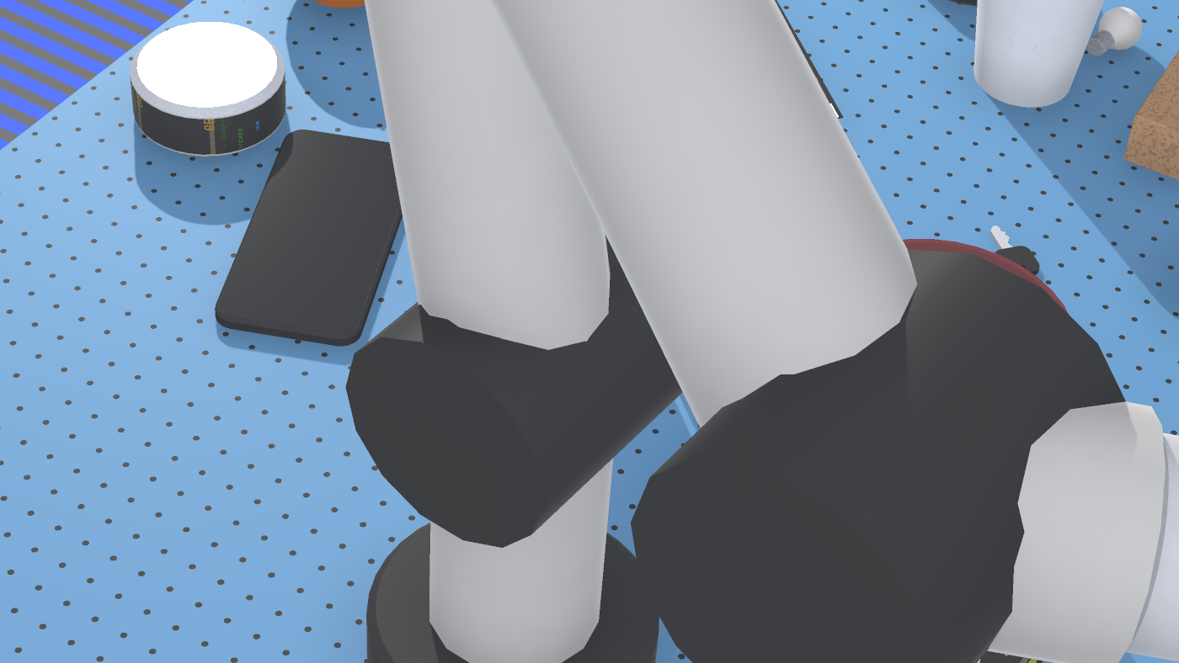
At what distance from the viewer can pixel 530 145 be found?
3.102ft

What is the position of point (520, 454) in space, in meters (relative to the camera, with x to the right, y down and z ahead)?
(-0.026, 0.047, 0.989)

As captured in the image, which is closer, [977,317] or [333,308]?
[977,317]

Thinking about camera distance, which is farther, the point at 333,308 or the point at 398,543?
the point at 333,308

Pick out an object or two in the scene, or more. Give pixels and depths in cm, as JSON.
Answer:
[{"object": "bulb", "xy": [1116, 31], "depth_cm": 151.9}]

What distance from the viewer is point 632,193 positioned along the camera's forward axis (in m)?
0.743

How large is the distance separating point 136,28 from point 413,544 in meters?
1.751

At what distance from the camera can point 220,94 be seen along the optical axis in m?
1.405

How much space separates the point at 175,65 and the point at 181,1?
1475 mm

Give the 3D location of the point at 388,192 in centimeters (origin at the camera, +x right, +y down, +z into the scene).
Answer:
(-10.9, -7.6, 139.5)

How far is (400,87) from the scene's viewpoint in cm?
94.0

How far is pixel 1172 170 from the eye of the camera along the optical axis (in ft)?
4.754

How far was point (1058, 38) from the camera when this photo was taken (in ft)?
4.762

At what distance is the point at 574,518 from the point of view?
42.05 inches

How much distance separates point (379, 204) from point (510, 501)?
0.408 m

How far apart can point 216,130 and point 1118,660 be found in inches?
31.40

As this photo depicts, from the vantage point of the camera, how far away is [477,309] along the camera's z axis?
0.987 meters

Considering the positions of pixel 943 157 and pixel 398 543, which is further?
pixel 943 157
